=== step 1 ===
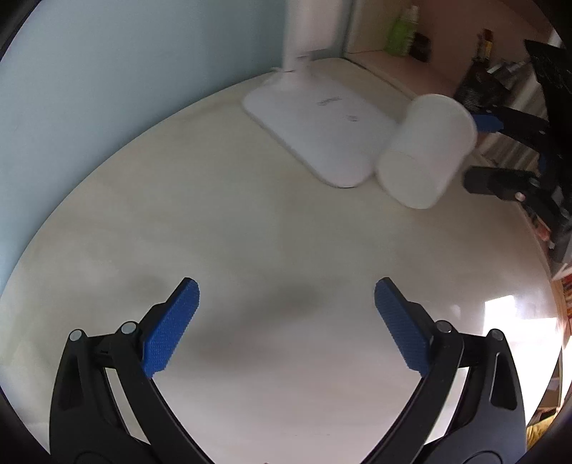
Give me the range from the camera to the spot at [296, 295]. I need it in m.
Roughly 0.129 m from the viewpoint.
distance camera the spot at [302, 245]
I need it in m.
It's 0.142 m away.
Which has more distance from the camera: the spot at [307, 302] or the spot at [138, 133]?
The spot at [138, 133] is further.
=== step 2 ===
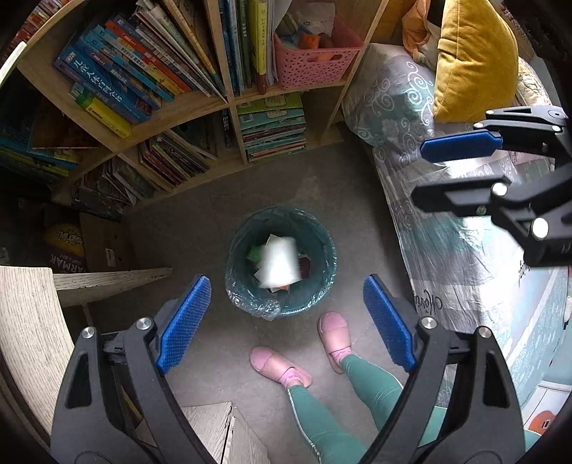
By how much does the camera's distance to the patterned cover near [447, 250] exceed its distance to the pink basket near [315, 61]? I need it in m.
Around 0.105 m deeper.
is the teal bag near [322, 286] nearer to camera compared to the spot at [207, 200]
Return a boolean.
true
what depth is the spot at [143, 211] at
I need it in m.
The camera is 0.696 m from the spot at [143, 211].
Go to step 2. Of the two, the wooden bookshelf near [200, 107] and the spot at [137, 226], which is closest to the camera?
The wooden bookshelf near [200, 107], by the look of it.
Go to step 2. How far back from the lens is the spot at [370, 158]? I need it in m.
I'd estimate 0.693 m.
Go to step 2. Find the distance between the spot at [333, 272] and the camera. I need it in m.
Roughly 0.470 m from the viewpoint.
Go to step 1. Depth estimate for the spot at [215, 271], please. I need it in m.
Looks like 0.133 m.
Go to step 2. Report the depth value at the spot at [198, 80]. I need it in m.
Looks like 0.333 m.
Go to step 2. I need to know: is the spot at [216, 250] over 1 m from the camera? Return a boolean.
false
